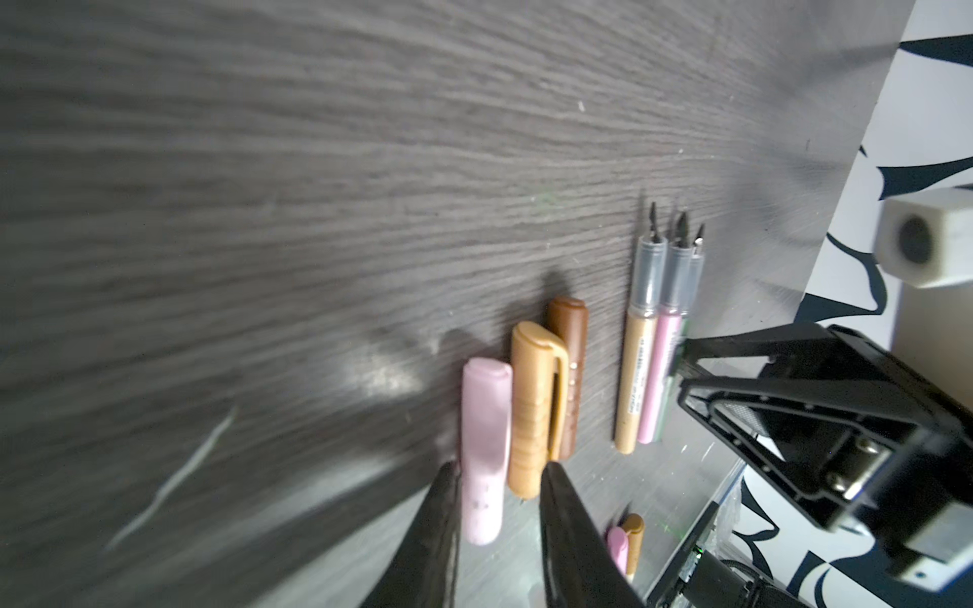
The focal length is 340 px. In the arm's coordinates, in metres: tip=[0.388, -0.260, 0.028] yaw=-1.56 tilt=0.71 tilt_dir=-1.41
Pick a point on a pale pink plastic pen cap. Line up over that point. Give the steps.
Pale pink plastic pen cap: at (483, 421)
Spot straight below the gripper: (491, 481)
Offset right in the image ≈ -0.002 m
Offset up in the image ≈ 0.019 m
Image right, in the arm's axes = (cos(yaw), sin(yaw)) = (cos(-1.56), sin(-1.56)) = (0.011, -1.000)
Image up, in the arm's axes = (-sin(yaw), cos(yaw)) = (1.000, 0.011)
Move = offset right × image right + offset up × image up = -0.002 × (0.011, -1.000) + 0.019 × (1.000, 0.011) = (0.019, 0.002) m
Target = tip + move = (0.388, -0.260) + (0.019, 0.002) = (0.407, -0.258) m
Length of the move = √(0.019² + 0.002²) = 0.019 m
Already lined up (within 0.02 m)? 0.019 < 0.02, so yes
